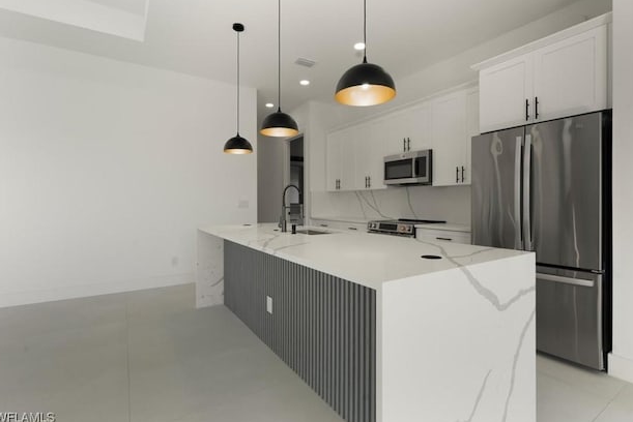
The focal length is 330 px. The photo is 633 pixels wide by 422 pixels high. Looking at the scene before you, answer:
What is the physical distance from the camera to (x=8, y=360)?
230 cm

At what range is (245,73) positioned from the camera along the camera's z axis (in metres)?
4.47

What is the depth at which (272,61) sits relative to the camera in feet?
13.3

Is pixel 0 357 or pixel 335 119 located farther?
pixel 335 119

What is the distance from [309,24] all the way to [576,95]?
233cm

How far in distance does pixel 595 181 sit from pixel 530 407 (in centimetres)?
149

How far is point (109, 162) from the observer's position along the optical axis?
4.05 m

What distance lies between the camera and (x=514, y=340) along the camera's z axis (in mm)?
1540

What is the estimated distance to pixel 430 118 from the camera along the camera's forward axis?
3.81m

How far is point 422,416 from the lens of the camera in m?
1.26

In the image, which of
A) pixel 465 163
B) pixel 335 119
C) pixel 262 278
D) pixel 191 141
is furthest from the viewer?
pixel 335 119

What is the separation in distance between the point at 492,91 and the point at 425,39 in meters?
1.11

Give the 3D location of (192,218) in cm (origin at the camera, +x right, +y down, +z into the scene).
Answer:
(-176, 11, 461)

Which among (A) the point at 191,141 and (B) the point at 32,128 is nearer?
(B) the point at 32,128

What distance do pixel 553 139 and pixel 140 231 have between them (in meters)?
4.49

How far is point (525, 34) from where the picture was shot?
3182 mm

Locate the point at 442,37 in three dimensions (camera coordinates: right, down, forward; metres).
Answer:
(1.33, -1.83, 3.43)

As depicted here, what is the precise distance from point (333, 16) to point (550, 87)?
1.93m

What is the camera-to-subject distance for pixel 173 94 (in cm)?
445

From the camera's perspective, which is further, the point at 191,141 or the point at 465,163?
the point at 191,141

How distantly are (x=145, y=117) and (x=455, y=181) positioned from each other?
394 centimetres

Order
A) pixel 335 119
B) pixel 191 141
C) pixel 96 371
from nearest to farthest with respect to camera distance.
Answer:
pixel 96 371 → pixel 191 141 → pixel 335 119

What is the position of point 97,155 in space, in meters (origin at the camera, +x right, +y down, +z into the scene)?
(-2.69, -0.68, 3.98)
